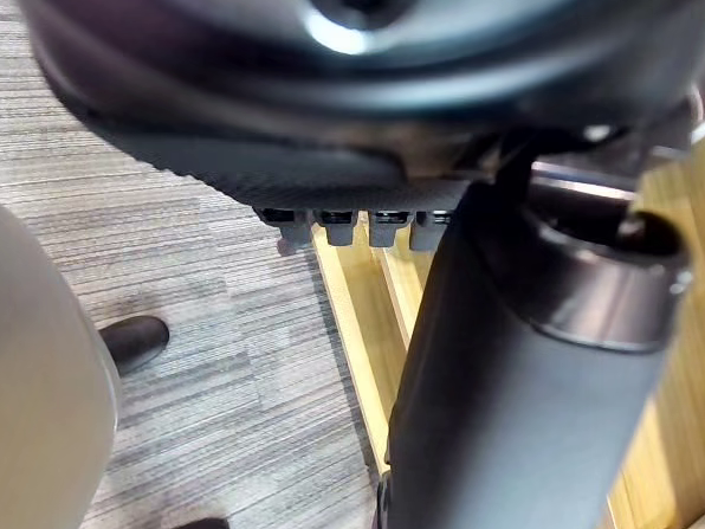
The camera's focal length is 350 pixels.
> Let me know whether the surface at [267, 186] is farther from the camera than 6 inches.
no
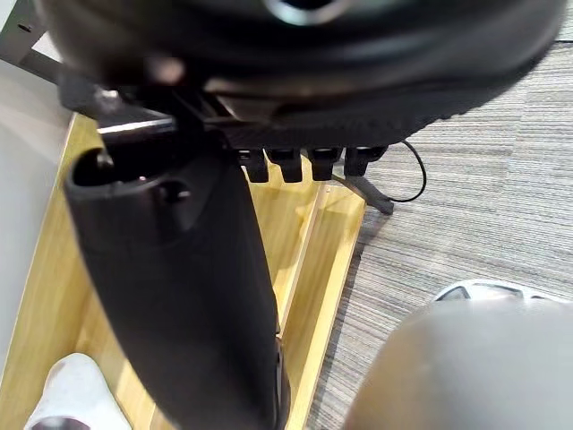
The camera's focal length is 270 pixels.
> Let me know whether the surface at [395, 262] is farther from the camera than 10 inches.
yes
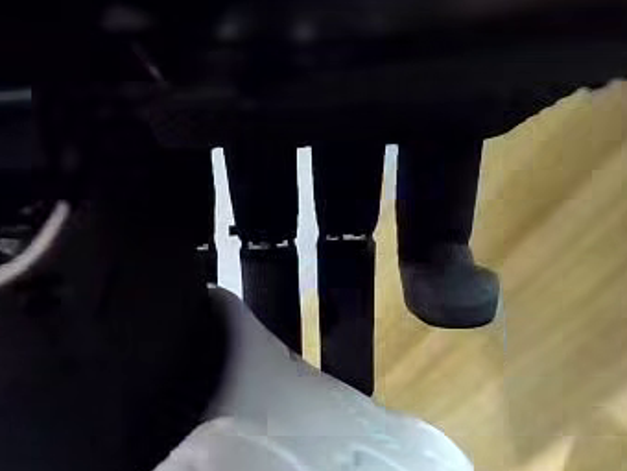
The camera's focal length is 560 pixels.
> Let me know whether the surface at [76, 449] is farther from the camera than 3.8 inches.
no
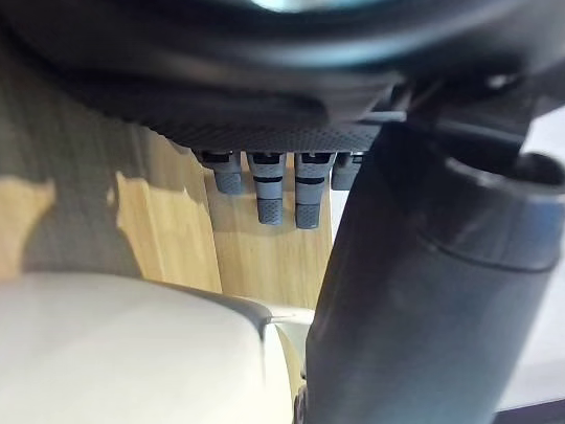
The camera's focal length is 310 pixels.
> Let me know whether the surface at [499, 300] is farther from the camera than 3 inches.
no
